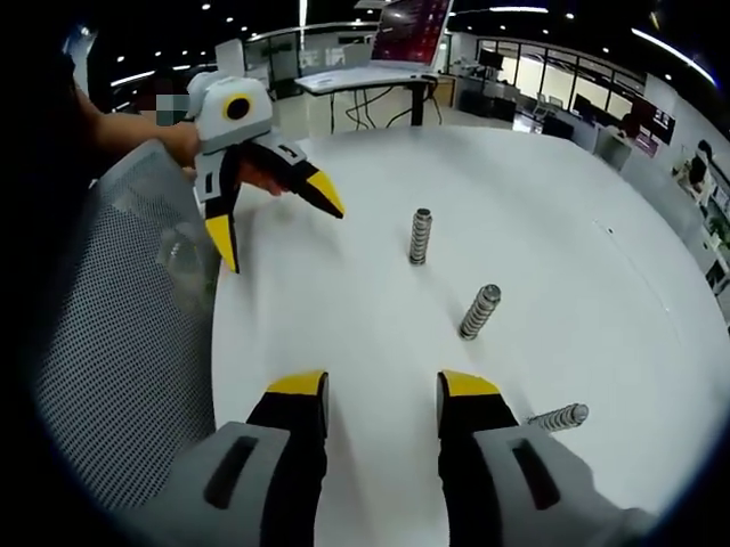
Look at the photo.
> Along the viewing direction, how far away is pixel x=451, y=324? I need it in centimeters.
Somewhere near 18.7 centimeters.
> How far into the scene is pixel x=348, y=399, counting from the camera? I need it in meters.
Somewhere near 0.150 meters.
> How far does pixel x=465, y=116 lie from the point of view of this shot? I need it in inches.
It's about 148.1 inches away.
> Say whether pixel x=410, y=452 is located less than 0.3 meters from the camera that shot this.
yes
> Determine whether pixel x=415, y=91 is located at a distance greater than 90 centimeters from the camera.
no
